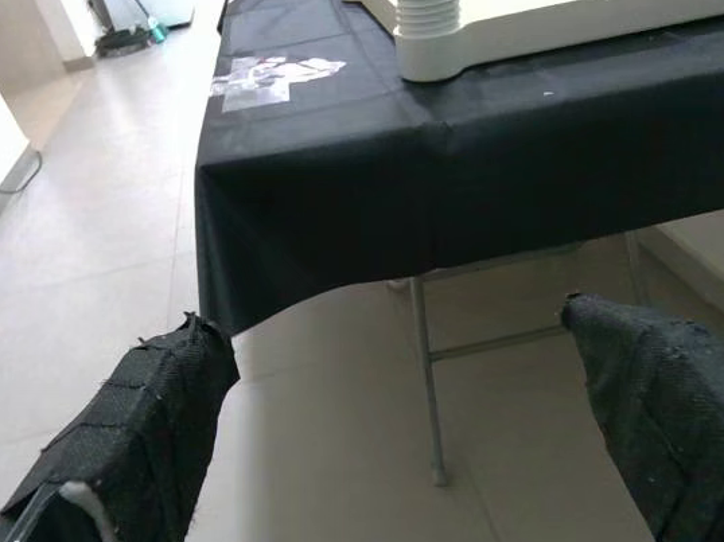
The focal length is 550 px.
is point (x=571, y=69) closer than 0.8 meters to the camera Yes
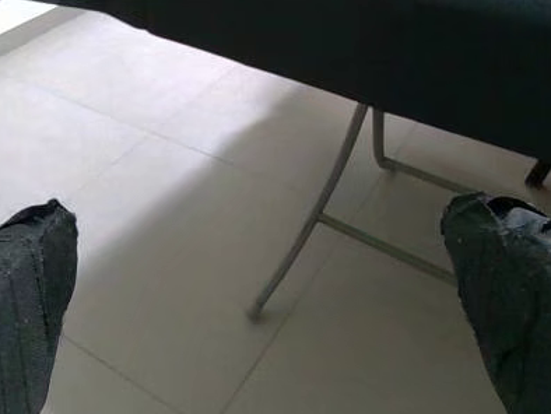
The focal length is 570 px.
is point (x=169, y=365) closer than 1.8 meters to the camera Yes
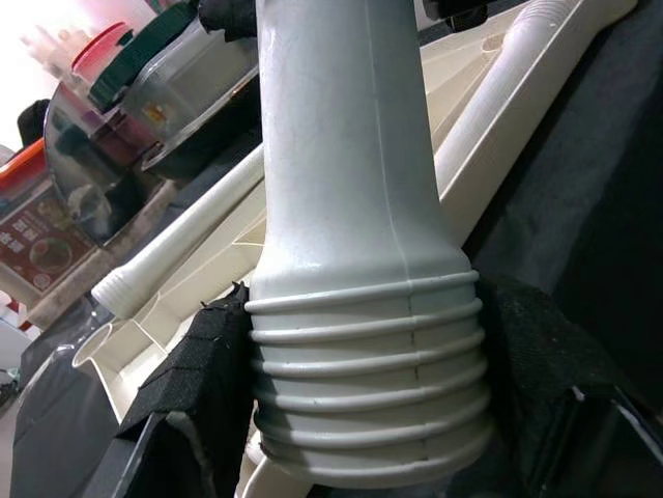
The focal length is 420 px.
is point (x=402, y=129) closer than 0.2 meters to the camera Yes
